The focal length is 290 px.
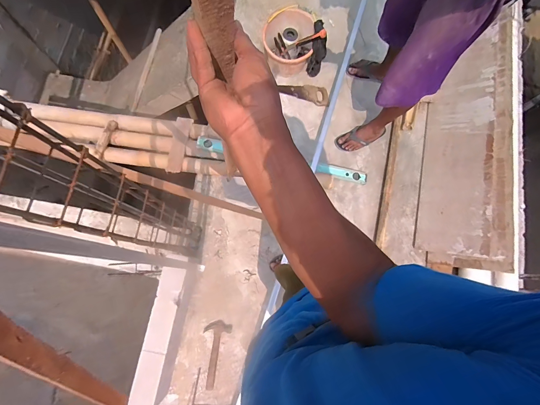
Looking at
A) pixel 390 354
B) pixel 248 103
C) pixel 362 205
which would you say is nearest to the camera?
pixel 390 354

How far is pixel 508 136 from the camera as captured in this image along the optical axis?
1415 millimetres

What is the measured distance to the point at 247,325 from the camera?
1369 millimetres

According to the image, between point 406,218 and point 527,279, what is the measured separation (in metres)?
0.625

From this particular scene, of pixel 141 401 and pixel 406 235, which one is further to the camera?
pixel 406 235

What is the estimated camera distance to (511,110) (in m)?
1.478

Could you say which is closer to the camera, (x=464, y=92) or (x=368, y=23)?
(x=464, y=92)

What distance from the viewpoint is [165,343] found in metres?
1.176

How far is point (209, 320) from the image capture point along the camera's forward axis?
54.84 inches

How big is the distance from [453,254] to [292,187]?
1.413m

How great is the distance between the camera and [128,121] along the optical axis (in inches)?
61.34

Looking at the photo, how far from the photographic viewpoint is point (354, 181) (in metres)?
1.532

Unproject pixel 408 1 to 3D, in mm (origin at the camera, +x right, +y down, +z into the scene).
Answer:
(547, -793, 1143)

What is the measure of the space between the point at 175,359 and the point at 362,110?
161.1 cm

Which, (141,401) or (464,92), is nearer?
(141,401)

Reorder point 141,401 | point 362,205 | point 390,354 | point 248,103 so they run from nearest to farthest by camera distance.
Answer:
1. point 390,354
2. point 248,103
3. point 141,401
4. point 362,205

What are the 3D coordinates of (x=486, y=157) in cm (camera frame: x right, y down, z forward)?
(106.2, -21.9, 142.7)

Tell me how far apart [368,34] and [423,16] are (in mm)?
1061

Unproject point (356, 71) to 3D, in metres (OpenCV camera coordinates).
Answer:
(0.503, -0.758, 1.685)

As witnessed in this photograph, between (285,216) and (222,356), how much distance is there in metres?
1.295

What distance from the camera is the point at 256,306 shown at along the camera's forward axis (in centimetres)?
137.4

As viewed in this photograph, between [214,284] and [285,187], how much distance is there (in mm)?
1212

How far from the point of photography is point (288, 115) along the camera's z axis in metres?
1.630
